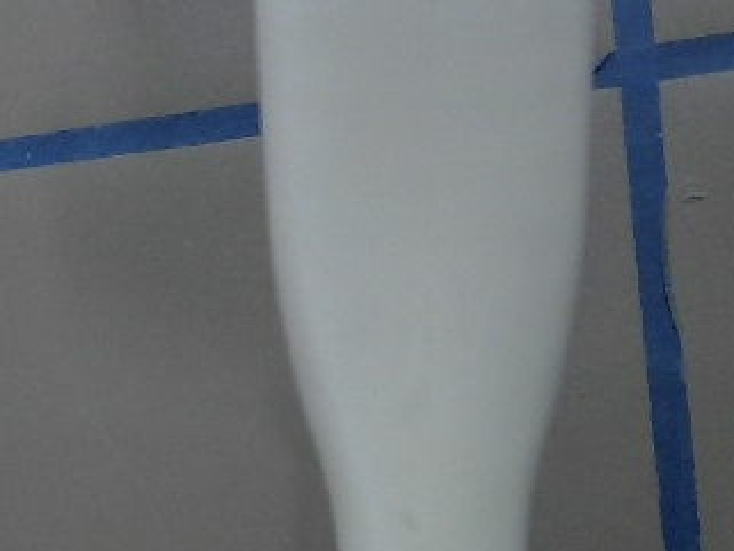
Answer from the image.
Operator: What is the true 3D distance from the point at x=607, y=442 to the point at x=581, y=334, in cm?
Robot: 3.0
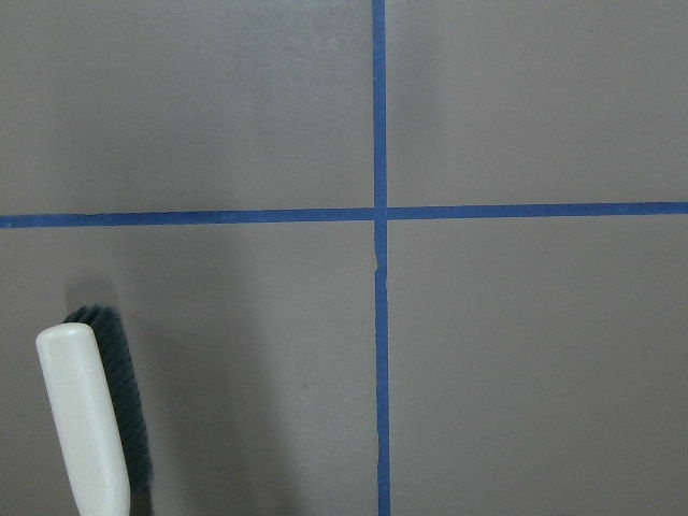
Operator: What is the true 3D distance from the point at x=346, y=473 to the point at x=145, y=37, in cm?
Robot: 37.9
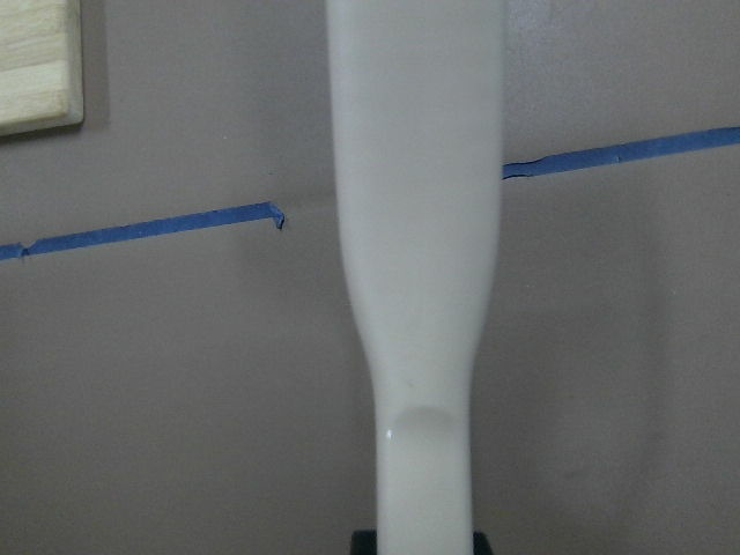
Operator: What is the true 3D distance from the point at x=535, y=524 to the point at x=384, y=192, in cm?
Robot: 25.3
